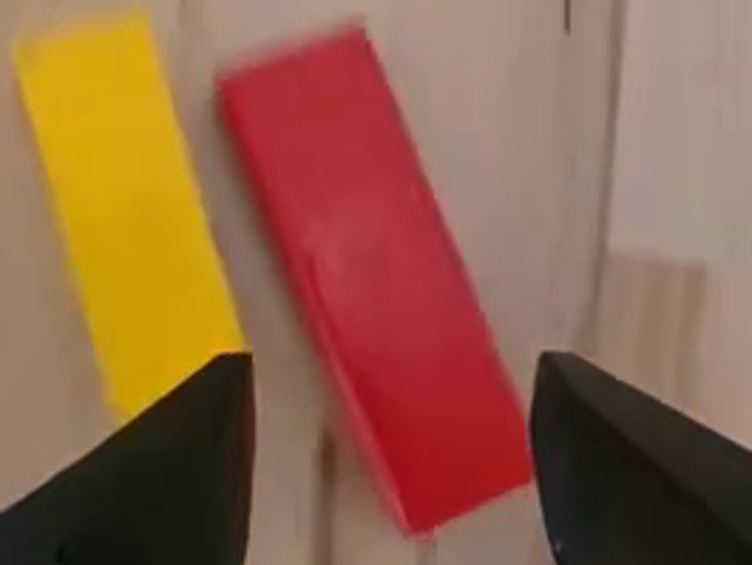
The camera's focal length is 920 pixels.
- If this photo were rotated 180 degrees, would the red bar @ column 378, row 310 end up to the left or right of the yellow bar @ column 129, row 208?
- left
- Rejecting the object shown lower in the frame, which of the red bar @ column 378, row 310 or the yellow bar @ column 129, row 208 would be chosen?
- the yellow bar
- Reading the photo row by row from the bottom, which of the red bar @ column 378, row 310 or the yellow bar @ column 129, row 208 would you reach first?
- the red bar
- To move the view from the yellow bar @ column 129, row 208 over to the red bar @ column 378, row 310, should the camera pan right or left?
- right
